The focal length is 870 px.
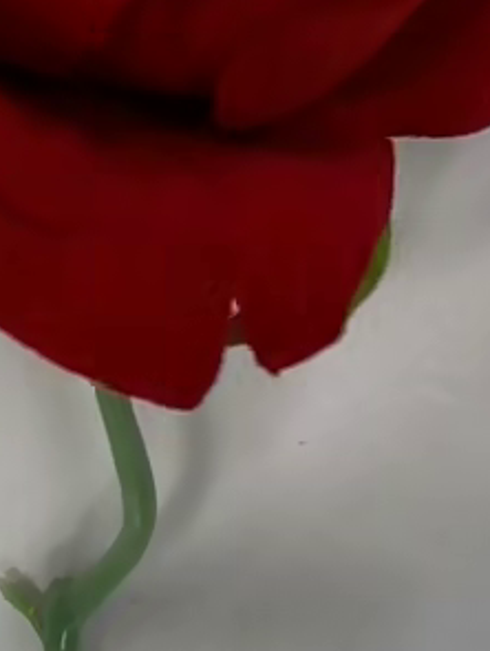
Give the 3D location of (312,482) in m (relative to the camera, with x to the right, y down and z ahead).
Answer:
(0.009, 0.022, 0.123)

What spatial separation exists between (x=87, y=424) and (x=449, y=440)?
0.050m

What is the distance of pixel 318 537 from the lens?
0.412ft

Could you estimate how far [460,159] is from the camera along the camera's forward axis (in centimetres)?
10.9

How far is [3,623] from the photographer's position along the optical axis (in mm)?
133

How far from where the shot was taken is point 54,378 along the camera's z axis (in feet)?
0.394

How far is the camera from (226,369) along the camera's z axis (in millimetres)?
118

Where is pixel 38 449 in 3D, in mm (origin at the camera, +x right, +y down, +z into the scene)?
(-30, 18, 124)

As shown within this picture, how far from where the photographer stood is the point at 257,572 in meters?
0.128

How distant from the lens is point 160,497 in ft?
0.409

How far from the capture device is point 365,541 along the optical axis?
0.412ft

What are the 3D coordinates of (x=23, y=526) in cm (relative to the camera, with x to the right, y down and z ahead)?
(-3.3, 3.0, 12.8)

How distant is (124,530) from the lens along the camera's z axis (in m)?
0.125
